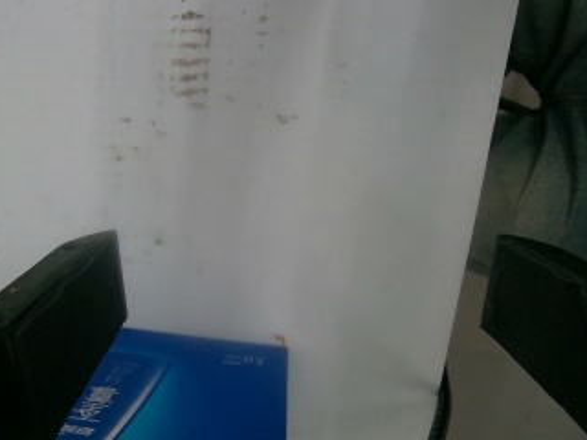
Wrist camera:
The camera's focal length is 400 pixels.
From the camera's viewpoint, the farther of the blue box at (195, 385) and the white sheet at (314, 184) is the white sheet.
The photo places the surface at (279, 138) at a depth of 31.5 cm.
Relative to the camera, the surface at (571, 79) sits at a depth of 45.1 cm.
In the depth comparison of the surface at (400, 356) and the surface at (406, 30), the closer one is the surface at (406, 30).
